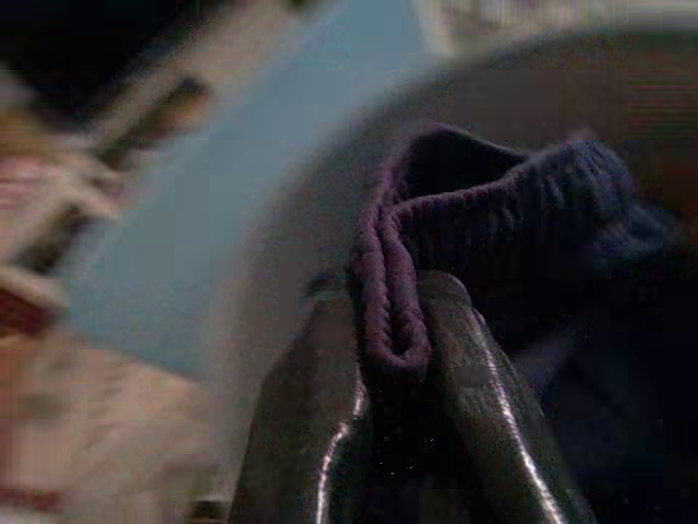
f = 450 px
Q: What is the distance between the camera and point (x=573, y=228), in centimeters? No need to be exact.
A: 12 centimeters
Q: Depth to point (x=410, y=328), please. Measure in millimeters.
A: 67 millimeters
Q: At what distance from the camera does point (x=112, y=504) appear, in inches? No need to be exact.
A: 39 inches
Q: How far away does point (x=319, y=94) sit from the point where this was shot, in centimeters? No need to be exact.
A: 33 centimeters
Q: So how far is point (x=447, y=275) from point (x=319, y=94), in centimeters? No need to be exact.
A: 28 centimeters
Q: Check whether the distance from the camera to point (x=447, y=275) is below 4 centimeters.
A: No
